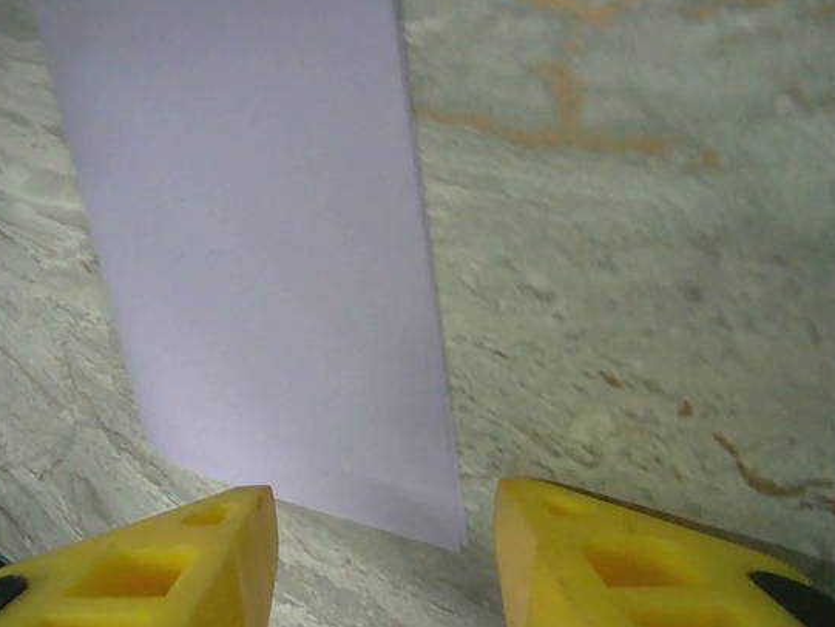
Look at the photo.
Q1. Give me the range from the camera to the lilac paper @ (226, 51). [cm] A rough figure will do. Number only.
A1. 10

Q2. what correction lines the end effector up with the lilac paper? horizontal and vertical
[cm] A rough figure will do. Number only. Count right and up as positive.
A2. [-3, +6]

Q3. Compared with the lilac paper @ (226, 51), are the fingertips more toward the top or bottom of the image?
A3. bottom

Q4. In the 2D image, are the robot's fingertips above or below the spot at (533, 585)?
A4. above

